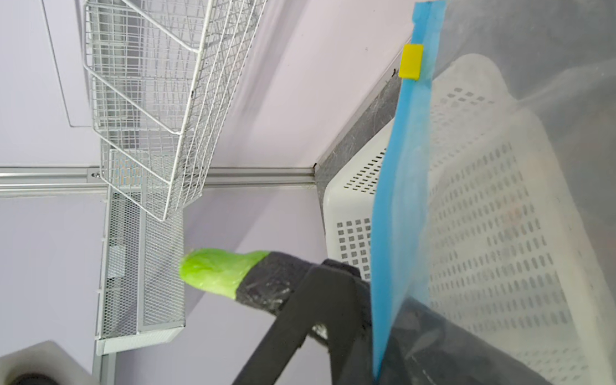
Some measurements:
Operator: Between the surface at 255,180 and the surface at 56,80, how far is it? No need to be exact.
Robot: Roughly 41 cm.
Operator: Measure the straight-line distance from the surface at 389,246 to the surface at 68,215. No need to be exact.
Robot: Estimated: 79 cm.
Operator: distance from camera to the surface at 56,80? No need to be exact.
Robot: I'd estimate 53 cm.
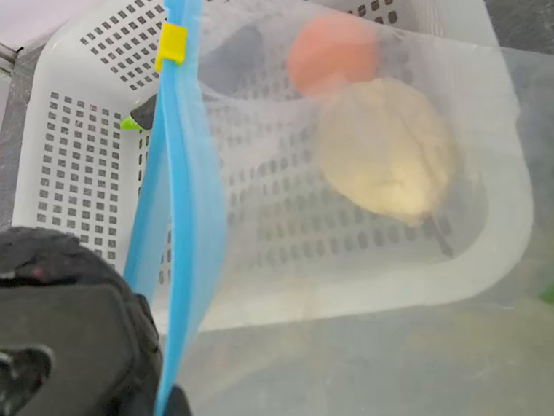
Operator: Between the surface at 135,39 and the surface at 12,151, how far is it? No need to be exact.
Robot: Roughly 31 cm.
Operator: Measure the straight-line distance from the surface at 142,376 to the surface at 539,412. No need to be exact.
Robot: Estimated: 25 cm.
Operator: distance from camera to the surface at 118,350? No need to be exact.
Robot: I'd estimate 9 cm.
